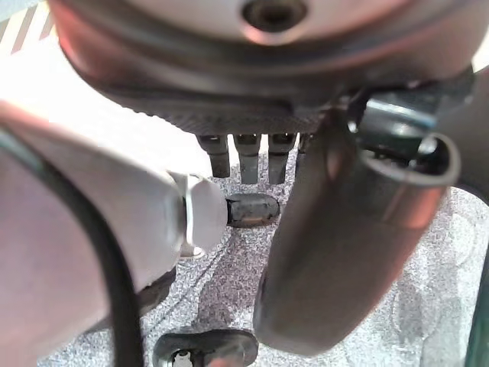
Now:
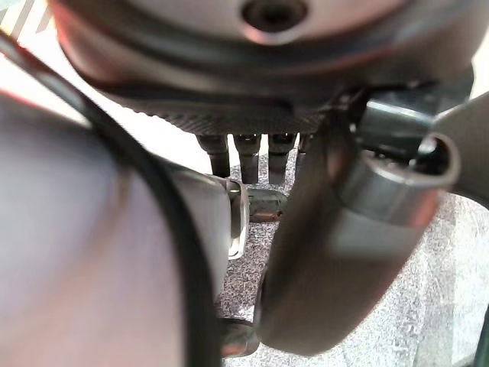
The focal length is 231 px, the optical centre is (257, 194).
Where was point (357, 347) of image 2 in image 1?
[360, 348]
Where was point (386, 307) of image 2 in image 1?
[387, 305]
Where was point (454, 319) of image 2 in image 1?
[459, 313]
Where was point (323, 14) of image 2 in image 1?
on the gripper
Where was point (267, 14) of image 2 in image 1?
on the gripper
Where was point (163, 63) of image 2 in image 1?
on the gripper
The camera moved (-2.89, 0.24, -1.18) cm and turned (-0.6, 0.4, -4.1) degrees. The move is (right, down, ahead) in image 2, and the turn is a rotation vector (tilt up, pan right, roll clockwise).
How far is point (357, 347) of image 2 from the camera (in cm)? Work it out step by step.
In image 1: (360, 348)
Lens distortion: small
With the camera's turn undone = (360, 348) rotated by (0.6, -0.4, 4.1) degrees = (346, 351)
Parallax in x = 346 - 357 = -11 px
Pixels from centre = 346 - 257 = 89 px
Depth = (focal length · move right - pixels from centre · move ahead) / parallax = (231 · (-2.89) - 89 · (-1.18)) / (-11) = (-667.59 - (-105.02)) / (-11) = -562.57 / (-11) = 51.1 cm
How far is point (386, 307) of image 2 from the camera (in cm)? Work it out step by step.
In image 1: (387, 305)
Lens distortion: small
With the camera's turn undone = (387, 305) rotated by (0.6, -0.4, 4.1) degrees = (376, 310)
Parallax in x = 376 - 386 = -10 px
Pixels from centre = 376 - 257 = 119 px
Depth = (focal length · move right - pixels from centre · move ahead) / parallax = (231 · (-2.89) - 119 · (-1.18)) / (-10) = (-667.59 - (-140.42)) / (-10) = -527.17 / (-10) = 52.7 cm
